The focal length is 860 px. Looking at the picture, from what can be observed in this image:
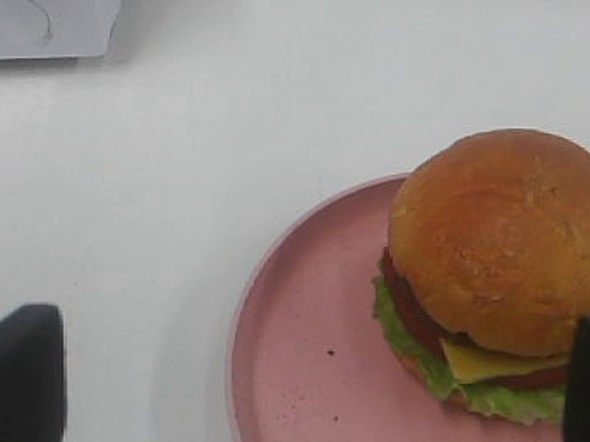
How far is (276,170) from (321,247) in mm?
67

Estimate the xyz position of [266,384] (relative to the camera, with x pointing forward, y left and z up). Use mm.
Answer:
(382, 12, -71)

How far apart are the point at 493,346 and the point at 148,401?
150mm

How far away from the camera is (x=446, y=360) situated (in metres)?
0.358

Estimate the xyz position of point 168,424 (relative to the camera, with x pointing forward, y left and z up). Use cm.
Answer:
(37.6, 5.3, -8.5)

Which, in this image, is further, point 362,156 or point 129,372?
point 362,156

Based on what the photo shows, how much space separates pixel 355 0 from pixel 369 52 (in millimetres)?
54

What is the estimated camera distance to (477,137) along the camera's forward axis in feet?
1.180

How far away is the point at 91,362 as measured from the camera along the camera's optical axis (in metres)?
0.394

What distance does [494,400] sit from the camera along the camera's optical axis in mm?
350

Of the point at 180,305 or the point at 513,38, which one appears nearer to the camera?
the point at 180,305

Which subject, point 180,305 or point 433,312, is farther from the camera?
point 180,305

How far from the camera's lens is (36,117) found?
49.3cm

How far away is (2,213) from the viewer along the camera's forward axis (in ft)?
1.475

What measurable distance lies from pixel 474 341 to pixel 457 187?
6.0 centimetres

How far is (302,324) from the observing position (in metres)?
0.399

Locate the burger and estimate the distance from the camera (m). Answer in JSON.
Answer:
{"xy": [517, 264], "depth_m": 0.315}

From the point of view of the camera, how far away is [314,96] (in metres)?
0.501
